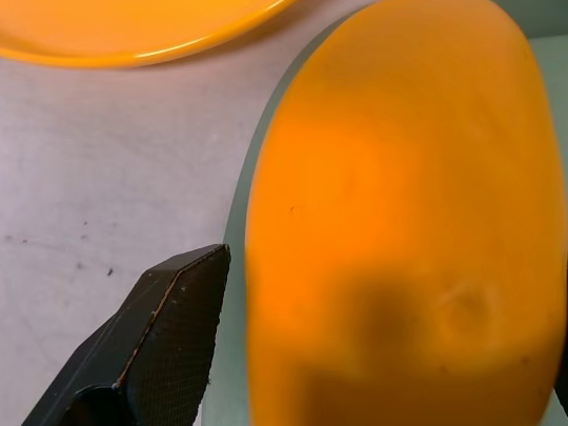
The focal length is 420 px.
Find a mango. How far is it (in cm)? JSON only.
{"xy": [407, 240], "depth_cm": 6.8}
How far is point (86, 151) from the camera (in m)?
0.146
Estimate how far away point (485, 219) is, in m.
0.067
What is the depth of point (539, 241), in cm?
7.0
